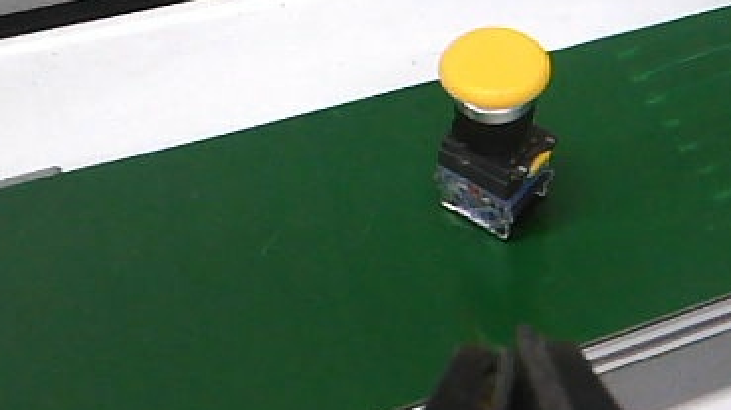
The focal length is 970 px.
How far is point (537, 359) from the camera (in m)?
0.11
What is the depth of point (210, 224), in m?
0.38
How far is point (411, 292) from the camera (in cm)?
35.7
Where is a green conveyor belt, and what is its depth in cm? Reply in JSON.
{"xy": [100, 337], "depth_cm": 34.3}
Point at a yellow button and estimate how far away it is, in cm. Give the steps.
Position in the image: (496, 70)
Edge pixels: (440, 69), (549, 69)
Size in the image = 549 - 440 = 109 px
Real size: about 3.5 cm
Depth = focal length * real size / size in the image = 970 * 3.5 / 109 = 31.1 cm
